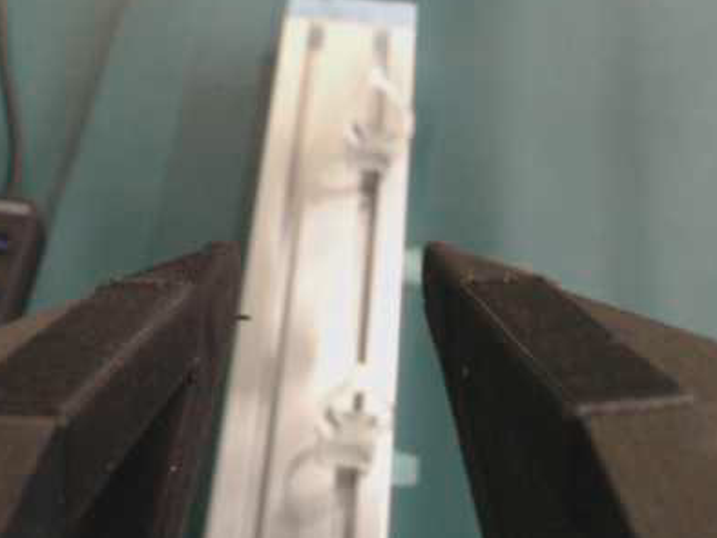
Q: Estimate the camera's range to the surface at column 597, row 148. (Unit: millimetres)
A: approximately 532 millimetres
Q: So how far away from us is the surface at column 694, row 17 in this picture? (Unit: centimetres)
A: approximately 58.9 centimetres
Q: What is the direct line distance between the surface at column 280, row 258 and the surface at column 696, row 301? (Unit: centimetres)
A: approximately 17.6 centimetres
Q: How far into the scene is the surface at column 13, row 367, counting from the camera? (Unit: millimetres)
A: approximately 98 millimetres
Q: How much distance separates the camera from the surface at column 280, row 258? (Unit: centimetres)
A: approximately 46.5 centimetres
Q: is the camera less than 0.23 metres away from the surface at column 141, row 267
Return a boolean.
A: false
